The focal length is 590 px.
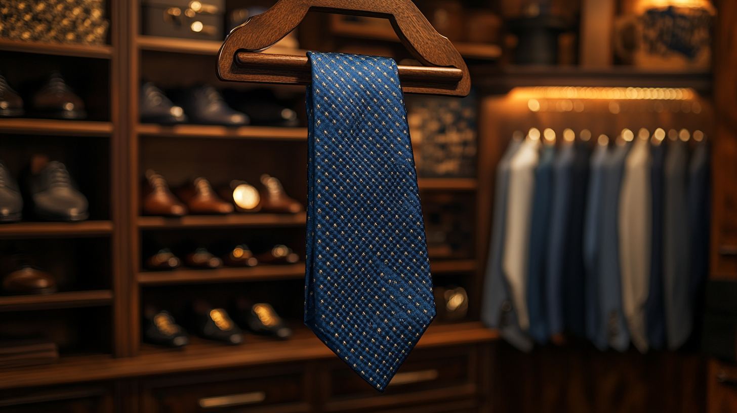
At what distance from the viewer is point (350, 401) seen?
84.3 inches

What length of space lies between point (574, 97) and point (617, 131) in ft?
0.73

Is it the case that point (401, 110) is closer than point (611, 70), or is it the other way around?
point (401, 110)

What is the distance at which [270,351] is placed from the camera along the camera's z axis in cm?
203

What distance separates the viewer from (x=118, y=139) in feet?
6.13

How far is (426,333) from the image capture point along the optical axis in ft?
7.39

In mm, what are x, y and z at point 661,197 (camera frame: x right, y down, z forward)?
(1094, -33, 2199)

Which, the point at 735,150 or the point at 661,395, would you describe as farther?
the point at 661,395

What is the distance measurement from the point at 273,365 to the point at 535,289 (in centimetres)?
103

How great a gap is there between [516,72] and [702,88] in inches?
26.6

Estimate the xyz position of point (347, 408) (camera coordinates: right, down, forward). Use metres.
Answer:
(-0.08, 0.73, 2.13)

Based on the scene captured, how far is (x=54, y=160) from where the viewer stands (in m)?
2.09

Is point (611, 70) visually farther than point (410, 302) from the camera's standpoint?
Yes

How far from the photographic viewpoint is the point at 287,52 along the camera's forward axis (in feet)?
6.92

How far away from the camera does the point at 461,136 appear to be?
7.93 feet

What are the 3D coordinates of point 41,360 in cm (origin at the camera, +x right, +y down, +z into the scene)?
(-102, 48, 183)

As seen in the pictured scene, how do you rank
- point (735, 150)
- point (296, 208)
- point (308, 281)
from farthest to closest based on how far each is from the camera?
point (296, 208) > point (735, 150) > point (308, 281)

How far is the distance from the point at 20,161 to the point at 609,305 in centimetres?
217

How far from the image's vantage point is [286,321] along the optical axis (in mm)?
2395

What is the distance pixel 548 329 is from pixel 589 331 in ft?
0.49

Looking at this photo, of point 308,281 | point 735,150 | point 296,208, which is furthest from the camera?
point 296,208

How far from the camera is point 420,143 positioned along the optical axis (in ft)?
7.78

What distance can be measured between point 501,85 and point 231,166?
1122mm
